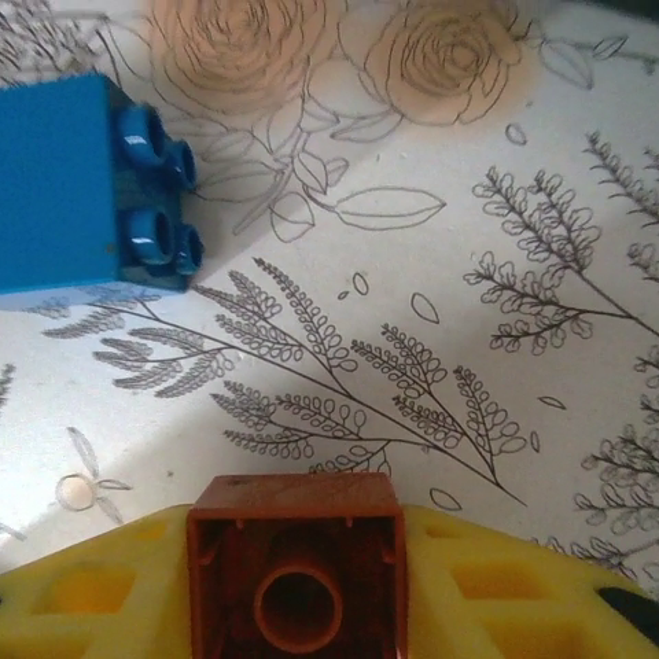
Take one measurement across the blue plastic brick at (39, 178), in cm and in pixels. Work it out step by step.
Physical size ≈ 3.2 cm
Edge pixels: (33, 83), (47, 290)
Apparent size = √((47 − 33)² + (290 − 83)²) = 207 px
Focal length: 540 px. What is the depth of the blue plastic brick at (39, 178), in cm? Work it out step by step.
Distance = focal length × physical size / apparent size = 540 × 3.2 / 207 = 8.3 cm
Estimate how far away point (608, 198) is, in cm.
9.8
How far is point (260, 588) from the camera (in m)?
0.081
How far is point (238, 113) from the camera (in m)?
0.108
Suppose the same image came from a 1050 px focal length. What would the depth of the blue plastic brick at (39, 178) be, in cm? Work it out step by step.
Distance = focal length × physical size / apparent size = 1050 × 3.2 / 207 = 16.2 cm
